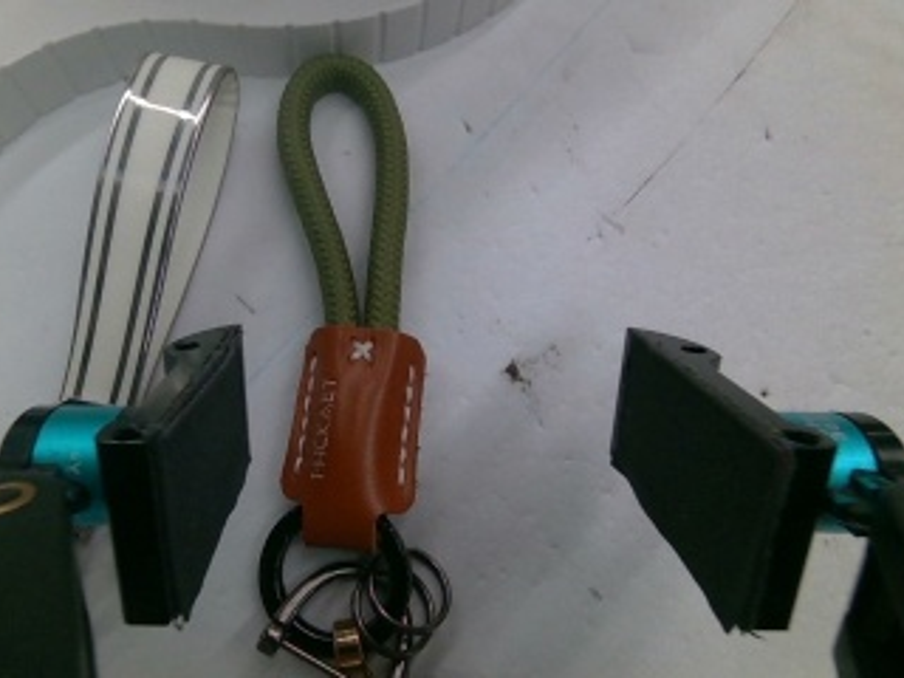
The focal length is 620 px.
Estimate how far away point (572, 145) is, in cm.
14.1
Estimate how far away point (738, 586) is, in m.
0.069
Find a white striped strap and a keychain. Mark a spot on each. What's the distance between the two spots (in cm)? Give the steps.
White striped strap: at (148, 213), depth ≈ 11.3 cm
Keychain: at (354, 425), depth ≈ 10.8 cm
Offset in the image plane ≈ 5.4 cm
Depth offset = 11.3 - 10.8 = 0.5 cm
Straight-line distance = sqrt(offset in the image plane^2 + depth offset^2) = sqrt(5.4^2 + 0.5^2) = 5.4 cm
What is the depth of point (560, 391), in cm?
12.5
